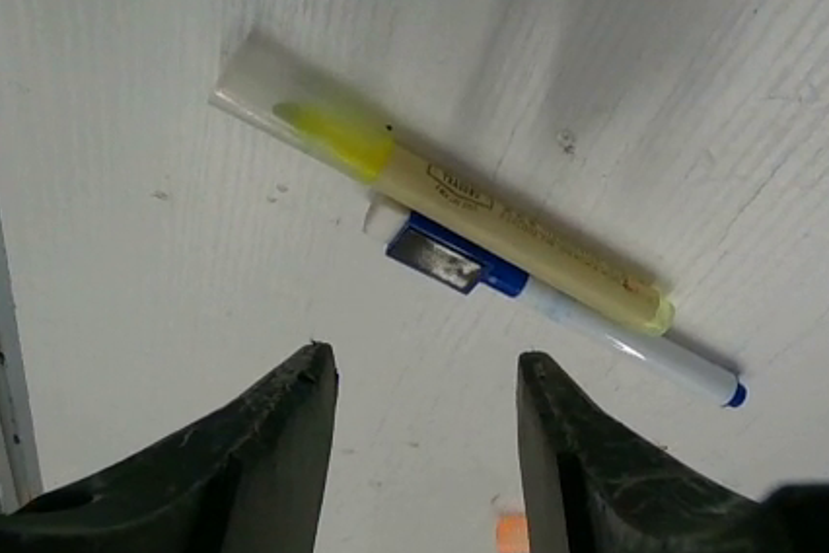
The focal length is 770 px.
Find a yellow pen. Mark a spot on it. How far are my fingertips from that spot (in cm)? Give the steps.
Where the fingertips would meet: at (415, 337), depth ≈ 14.9 cm
Yellow pen: at (269, 88), depth ≈ 16.2 cm
Ahead = object depth − fingertip depth = 16.2 − 14.9 = 1.3 cm
Right of the fingertips ≈ -3.1 cm
Down from the fingertips ≈ -5.1 cm
Total distance = √(ahead² + right² + down²) = √(1.3² + (-3.1)² + (-5.1)²) = 6.1 cm
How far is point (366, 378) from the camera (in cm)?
25.2
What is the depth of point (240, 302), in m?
0.233
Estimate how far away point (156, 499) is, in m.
0.065
